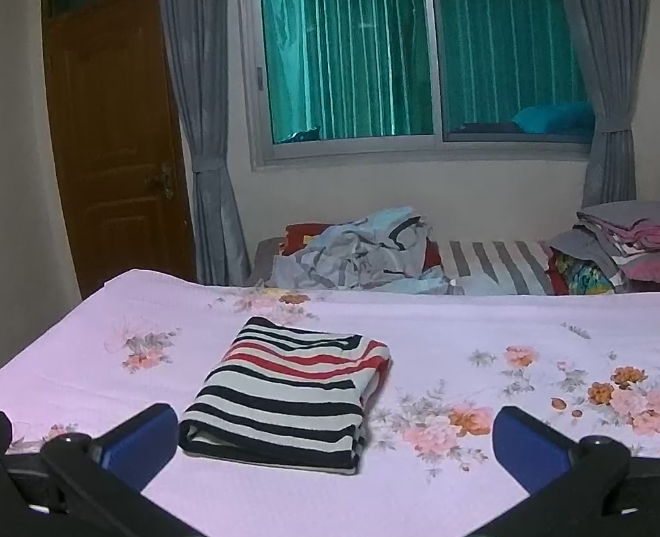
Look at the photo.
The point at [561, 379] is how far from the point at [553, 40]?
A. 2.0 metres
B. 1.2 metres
A. 2.0 metres
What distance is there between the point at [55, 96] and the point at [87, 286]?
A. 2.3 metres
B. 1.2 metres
B. 1.2 metres
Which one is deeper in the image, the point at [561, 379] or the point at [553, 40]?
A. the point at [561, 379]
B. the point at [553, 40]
B. the point at [553, 40]
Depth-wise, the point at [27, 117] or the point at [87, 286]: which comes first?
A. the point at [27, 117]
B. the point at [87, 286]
A. the point at [27, 117]
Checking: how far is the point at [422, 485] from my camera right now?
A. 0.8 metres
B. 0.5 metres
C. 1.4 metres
B. 0.5 metres
